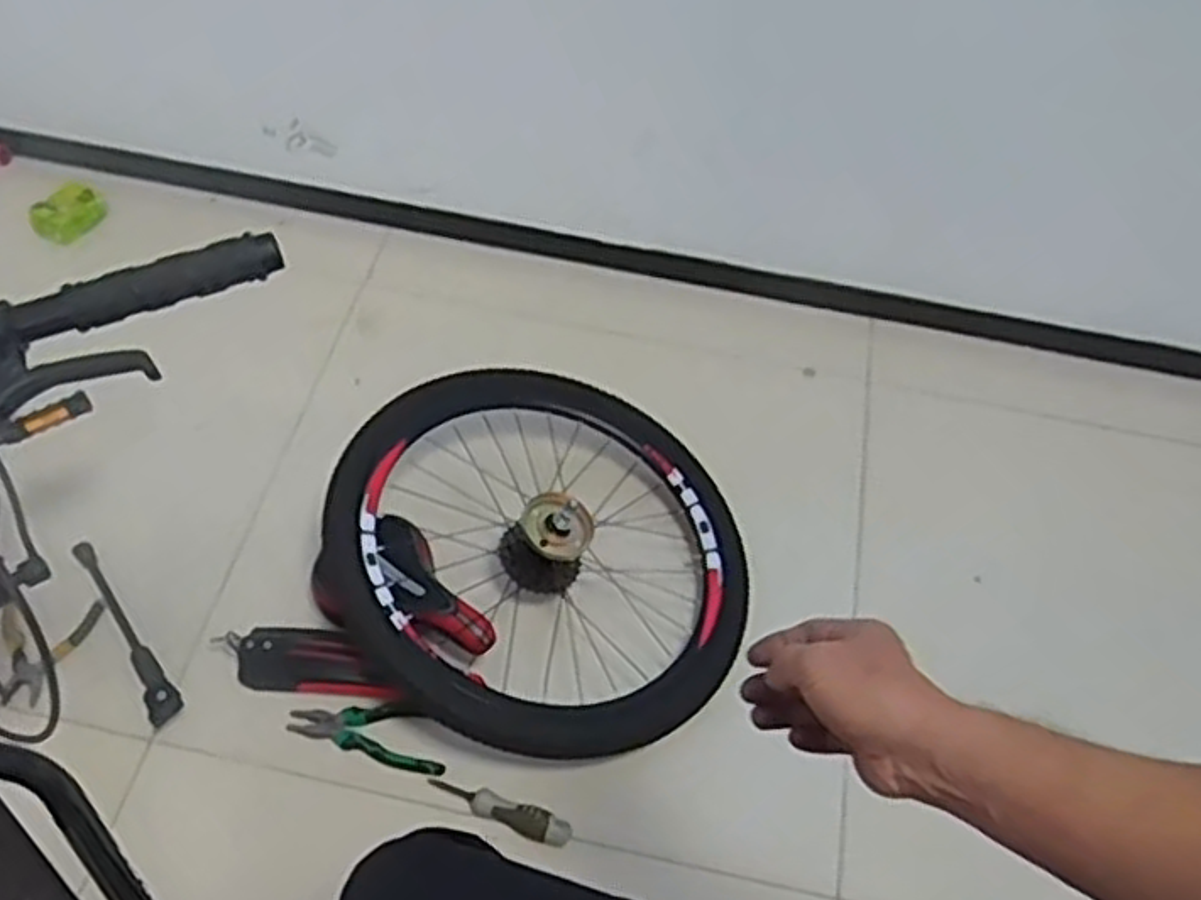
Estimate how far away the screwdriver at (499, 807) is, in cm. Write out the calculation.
Edges: (429, 778), (569, 841)
True size across the line of sight ≈ 17.5 cm
Size in the image = √((569 - 429)² + (841 - 778)²) = 154 px
Focal length ≈ 1030 px
Depth = focal length · true size / size in the image = 1030 · 17.5 / 154 = 117.0 cm
